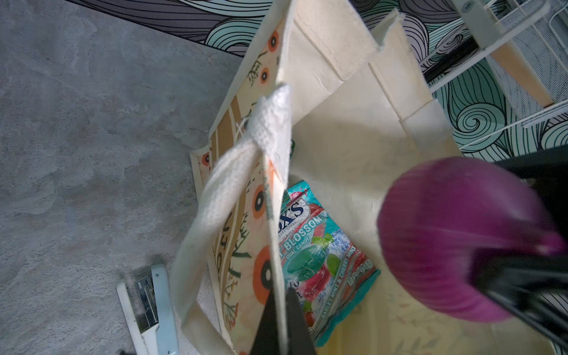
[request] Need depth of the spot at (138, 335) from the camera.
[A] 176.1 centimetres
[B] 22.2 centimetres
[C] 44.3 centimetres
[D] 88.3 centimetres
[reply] B
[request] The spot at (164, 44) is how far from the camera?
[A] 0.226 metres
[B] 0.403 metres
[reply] B
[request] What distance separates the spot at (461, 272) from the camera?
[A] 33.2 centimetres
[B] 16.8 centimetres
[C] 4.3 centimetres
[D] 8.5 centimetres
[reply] D
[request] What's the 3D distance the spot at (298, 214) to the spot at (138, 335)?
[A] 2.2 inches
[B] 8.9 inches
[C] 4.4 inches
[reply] B
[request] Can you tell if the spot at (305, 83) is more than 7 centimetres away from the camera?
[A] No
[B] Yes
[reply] B
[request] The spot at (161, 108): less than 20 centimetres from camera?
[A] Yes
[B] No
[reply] B
